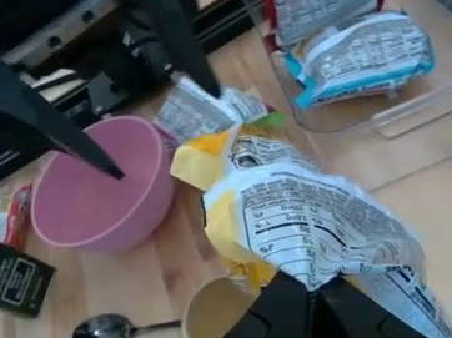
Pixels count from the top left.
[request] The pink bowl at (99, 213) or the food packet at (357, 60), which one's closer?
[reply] the food packet
